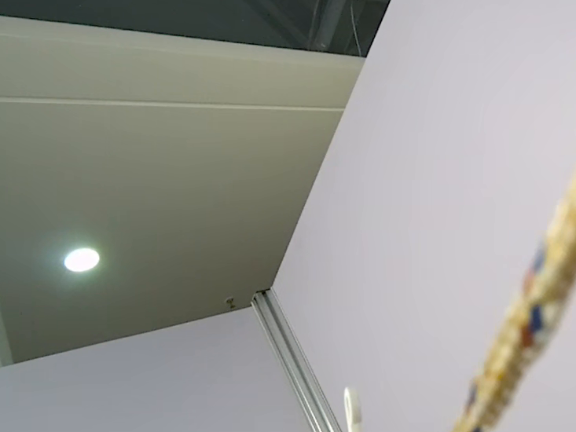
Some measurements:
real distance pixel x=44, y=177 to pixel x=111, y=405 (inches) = 46.8
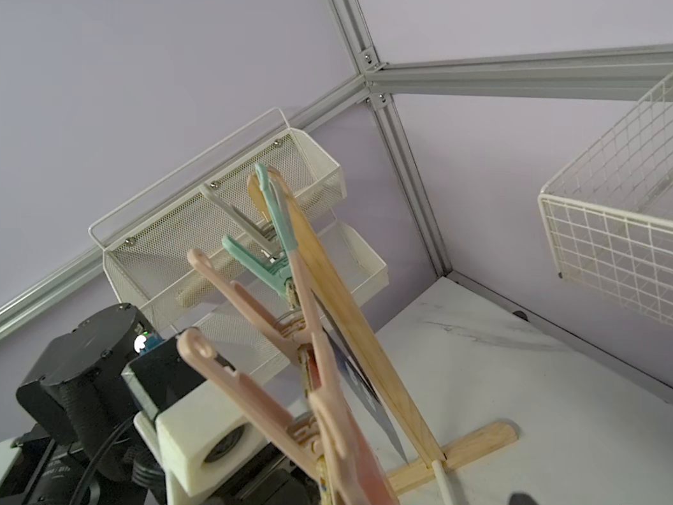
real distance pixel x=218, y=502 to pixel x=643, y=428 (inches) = 22.9
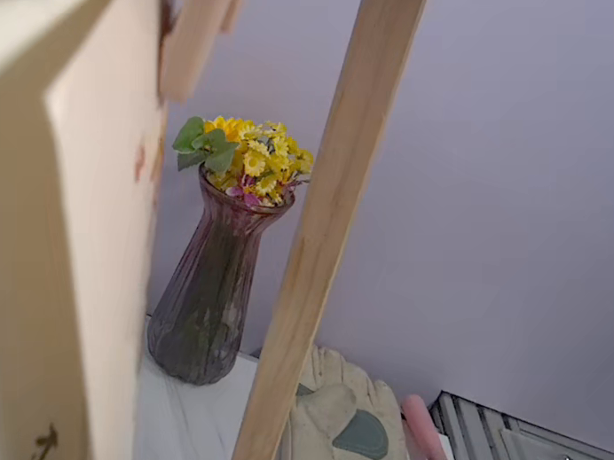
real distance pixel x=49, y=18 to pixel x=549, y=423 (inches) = 34.8
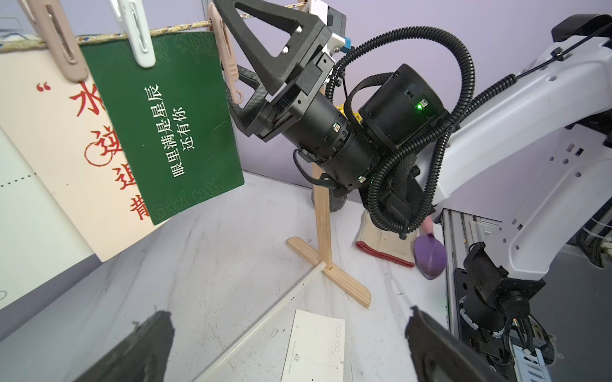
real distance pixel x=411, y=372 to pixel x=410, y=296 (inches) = 5.2
